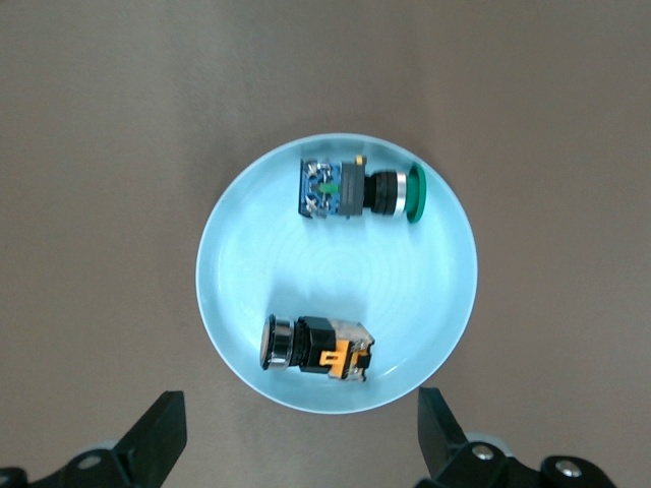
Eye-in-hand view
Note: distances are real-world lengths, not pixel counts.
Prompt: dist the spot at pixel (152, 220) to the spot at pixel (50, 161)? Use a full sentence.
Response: The real-world distance between the spot at pixel (152, 220) and the spot at pixel (50, 161) is approximately 72 mm.

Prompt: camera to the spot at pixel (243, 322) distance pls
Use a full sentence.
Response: The camera's distance to the spot at pixel (243, 322) comes out to 268 mm.

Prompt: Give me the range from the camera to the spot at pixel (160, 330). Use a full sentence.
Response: Judging by eye, the spot at pixel (160, 330) is 267 mm from the camera.

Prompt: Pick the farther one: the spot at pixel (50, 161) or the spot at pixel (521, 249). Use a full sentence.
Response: For the spot at pixel (50, 161) versus the spot at pixel (521, 249), the deeper object is the spot at pixel (521, 249).

